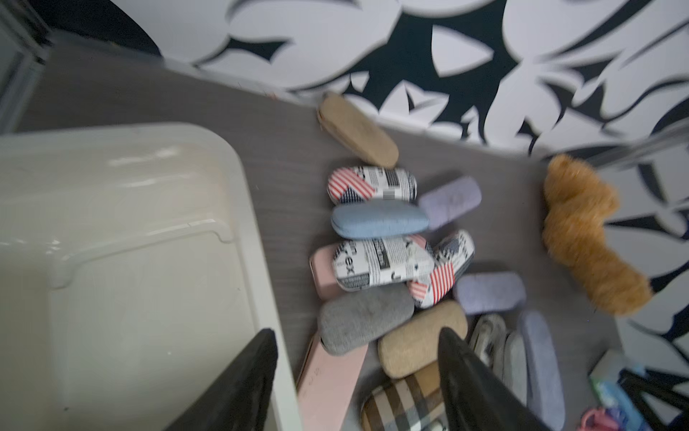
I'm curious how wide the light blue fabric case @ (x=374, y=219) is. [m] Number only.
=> 0.052
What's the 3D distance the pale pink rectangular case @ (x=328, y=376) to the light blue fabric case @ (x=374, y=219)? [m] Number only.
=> 0.193
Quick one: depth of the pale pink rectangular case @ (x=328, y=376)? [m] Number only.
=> 0.296
